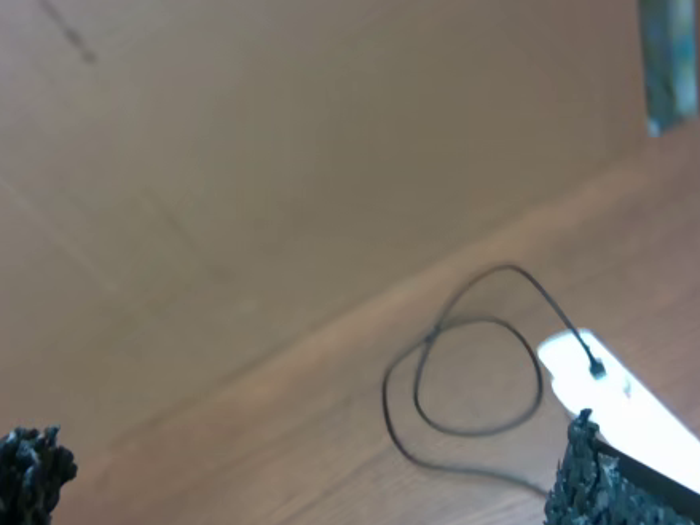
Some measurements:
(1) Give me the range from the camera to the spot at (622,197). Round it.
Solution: Somewhere near 78cm.
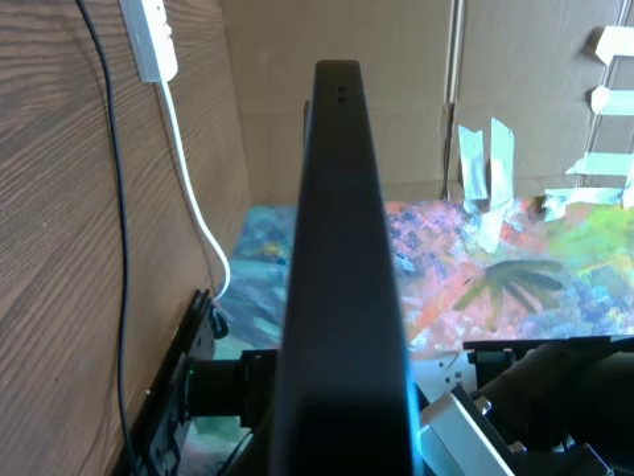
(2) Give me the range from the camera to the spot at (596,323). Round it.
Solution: Somewhere near 116cm.
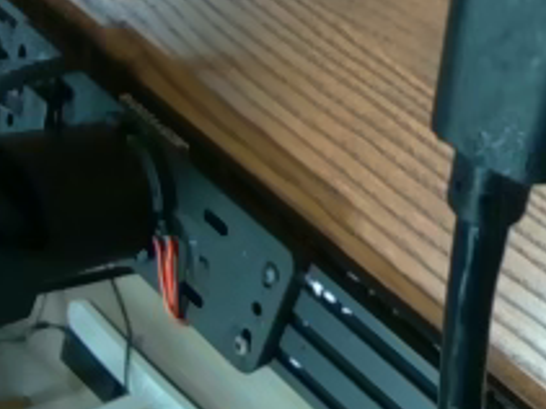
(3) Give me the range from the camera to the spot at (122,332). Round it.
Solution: Somewhere near 219cm.
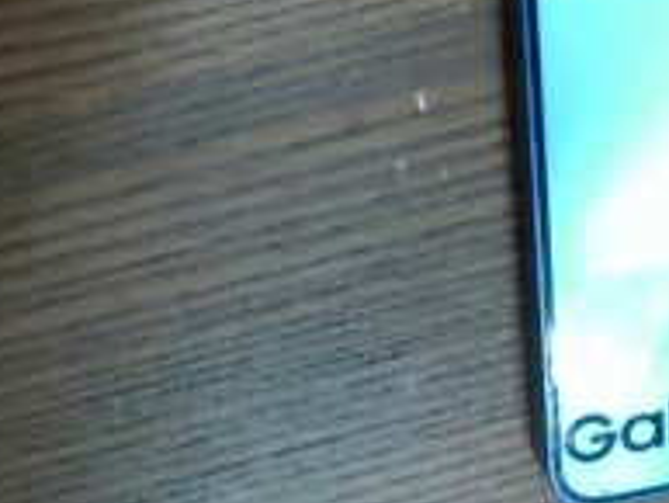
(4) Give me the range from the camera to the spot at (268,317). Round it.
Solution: Somewhere near 18cm.
